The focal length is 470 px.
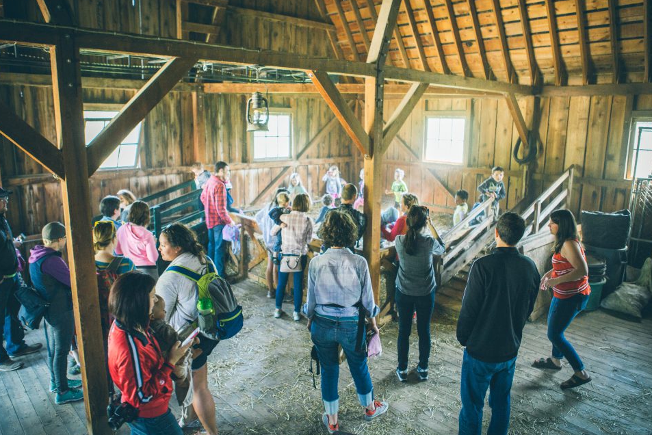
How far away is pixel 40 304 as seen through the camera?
4146 mm

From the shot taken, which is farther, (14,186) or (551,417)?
(14,186)

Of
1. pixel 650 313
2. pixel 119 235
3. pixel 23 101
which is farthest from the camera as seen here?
pixel 23 101

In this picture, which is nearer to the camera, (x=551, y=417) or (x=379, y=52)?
(x=551, y=417)

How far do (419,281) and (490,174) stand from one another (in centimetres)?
723

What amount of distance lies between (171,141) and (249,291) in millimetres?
4315

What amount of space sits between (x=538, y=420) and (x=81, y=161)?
4.30 meters

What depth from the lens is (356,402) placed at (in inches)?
173

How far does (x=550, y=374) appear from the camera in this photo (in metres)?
4.96

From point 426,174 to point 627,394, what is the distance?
317 inches

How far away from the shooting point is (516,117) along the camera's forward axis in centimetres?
922

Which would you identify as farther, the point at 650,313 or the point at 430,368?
the point at 650,313

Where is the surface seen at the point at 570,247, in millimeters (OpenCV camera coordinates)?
(2196, 266, 4205)

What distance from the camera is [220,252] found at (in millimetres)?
7296

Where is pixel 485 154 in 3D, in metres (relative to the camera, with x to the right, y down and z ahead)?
(3.69, -1.47, 10.86)

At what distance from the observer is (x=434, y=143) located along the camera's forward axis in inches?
477

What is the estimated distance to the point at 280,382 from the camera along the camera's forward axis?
4.79 metres

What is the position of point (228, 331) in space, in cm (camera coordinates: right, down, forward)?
(-67, 78, 325)

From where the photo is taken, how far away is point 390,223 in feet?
21.0

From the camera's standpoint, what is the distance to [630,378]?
4.91m

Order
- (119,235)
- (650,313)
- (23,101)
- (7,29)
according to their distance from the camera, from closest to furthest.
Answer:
(7,29) < (119,235) < (650,313) < (23,101)

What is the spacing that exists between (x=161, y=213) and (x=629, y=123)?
26.9 feet

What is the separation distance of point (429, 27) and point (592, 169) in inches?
166
